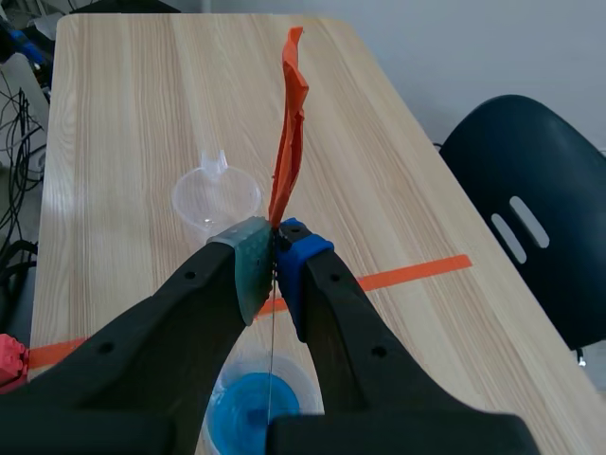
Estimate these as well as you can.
Of the spot at pixel (132, 102) and the spot at pixel (370, 357), is the latter farther from the camera? -> Nope.
Of the spot at pixel (323, 207) and the spot at pixel (541, 165), is the latter farther from the camera? -> Yep.
Of the spot at pixel (55, 250) and the spot at pixel (342, 428), is the latter farther from the camera? -> Nope.
From the viewpoint of this shot, is the spot at pixel (165, 124) under 0.3 metres away? -> Nope.
Can you estimate how far the spot at pixel (132, 102) is from the spot at pixel (541, 165)? Answer in meters. Digits only. -> 0.689
Roughly how far is the spot at pixel (165, 124) from the spot at pixel (342, 428) in the actual scene? Answer in meters. Digits only. -> 0.615
How far is the spot at pixel (55, 250) from the spot at pixel (370, 357)? Answer in meters. Digits only. -> 0.490
